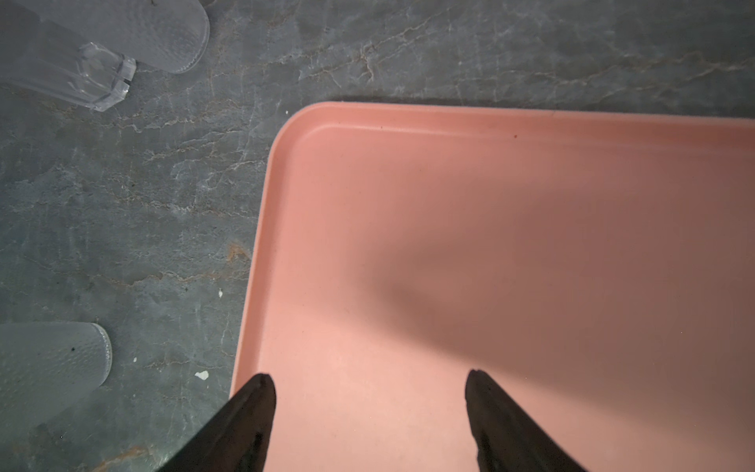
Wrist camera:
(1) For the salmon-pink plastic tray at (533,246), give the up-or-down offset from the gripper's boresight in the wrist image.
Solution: 2.5 cm up.
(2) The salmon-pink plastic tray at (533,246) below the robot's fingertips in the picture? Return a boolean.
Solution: False.
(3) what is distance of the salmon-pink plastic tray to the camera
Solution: About 12.8 cm.
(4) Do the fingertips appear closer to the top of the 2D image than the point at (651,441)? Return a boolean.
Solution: True.
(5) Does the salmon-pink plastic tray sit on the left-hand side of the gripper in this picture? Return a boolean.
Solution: false
